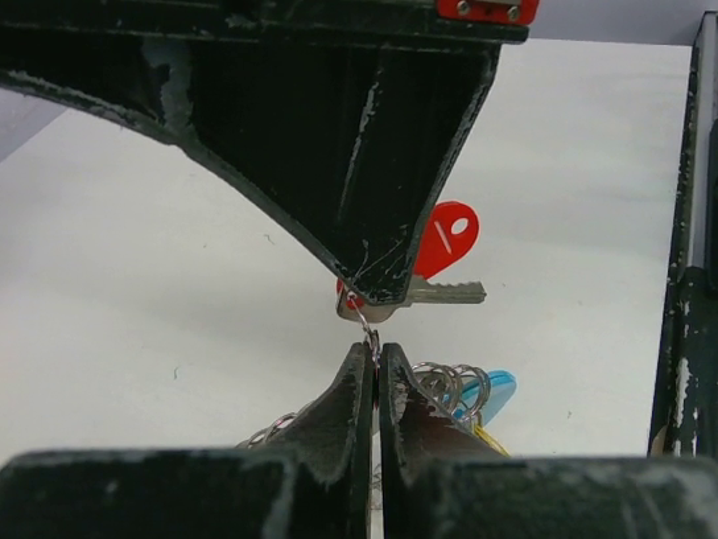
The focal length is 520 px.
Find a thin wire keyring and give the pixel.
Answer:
(371, 332)

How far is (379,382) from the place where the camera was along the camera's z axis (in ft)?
0.361

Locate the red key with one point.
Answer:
(446, 242)

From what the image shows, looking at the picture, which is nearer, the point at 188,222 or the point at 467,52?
the point at 467,52

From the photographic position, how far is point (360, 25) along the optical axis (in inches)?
3.25

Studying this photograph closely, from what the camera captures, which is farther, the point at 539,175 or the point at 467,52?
the point at 539,175

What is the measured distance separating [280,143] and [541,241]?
32.0 centimetres

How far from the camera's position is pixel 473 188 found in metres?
0.442

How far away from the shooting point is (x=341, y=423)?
0.286 feet

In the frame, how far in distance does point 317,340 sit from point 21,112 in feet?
1.756

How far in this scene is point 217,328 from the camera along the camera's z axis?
393mm

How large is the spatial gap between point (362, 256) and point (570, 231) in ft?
0.986

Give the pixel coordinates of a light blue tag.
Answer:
(496, 391)

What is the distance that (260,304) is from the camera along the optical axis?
0.400 meters

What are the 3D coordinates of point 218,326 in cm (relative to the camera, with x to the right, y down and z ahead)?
(-10.6, 4.3, 39.3)

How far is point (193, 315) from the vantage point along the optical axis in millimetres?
406

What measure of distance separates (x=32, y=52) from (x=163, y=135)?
0.021 meters

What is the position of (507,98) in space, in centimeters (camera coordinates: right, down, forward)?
(15.0, -17.3, 51.9)

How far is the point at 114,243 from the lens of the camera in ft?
1.577

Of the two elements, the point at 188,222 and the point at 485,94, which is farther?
the point at 188,222
